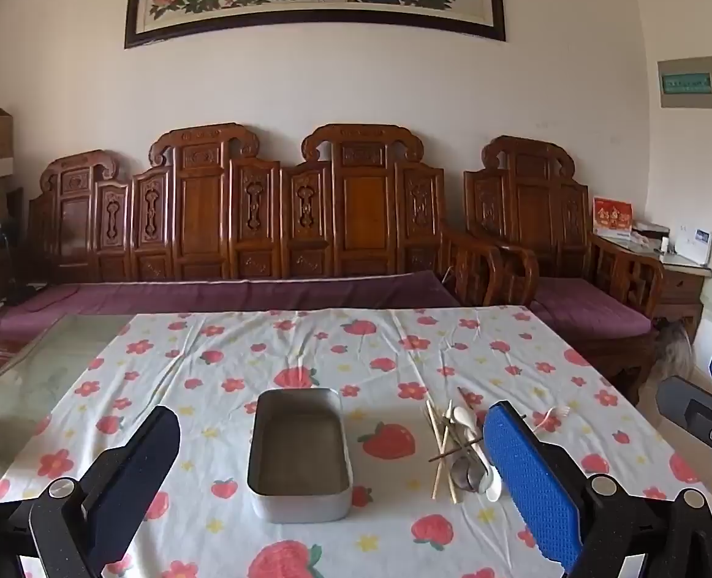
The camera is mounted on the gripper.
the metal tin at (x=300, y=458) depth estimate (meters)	0.47
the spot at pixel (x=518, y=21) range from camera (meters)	1.37
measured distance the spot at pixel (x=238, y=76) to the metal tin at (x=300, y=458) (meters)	1.55
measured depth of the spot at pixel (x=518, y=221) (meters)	1.59
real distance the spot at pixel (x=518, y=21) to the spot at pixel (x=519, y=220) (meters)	1.02
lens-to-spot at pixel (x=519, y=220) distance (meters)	1.59
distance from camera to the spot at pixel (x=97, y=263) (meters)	1.46
